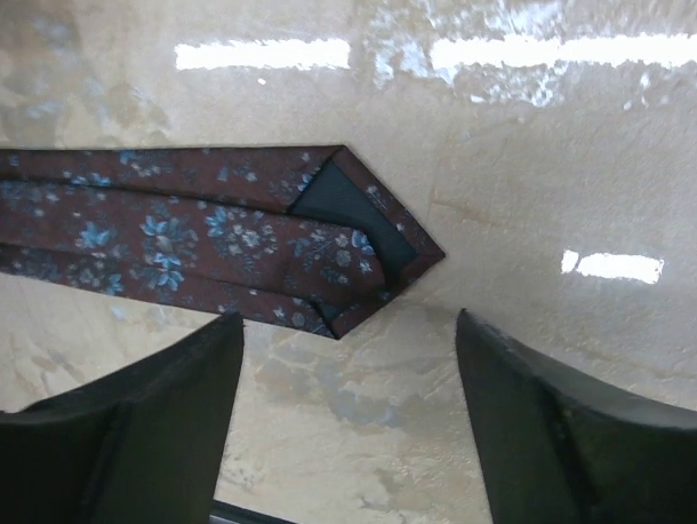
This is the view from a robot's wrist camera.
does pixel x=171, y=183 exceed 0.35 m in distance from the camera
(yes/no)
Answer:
No.
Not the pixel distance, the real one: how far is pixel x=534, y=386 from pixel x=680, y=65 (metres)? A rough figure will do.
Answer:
My estimate is 0.12 m.
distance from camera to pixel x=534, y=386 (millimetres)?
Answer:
Somewhere near 88 mm.
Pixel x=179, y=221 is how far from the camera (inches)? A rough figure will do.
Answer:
8 in from the camera.
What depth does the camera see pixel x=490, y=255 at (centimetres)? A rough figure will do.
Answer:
Somewhere near 17 cm.
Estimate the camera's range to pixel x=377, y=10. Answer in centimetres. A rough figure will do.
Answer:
About 16 cm from the camera.
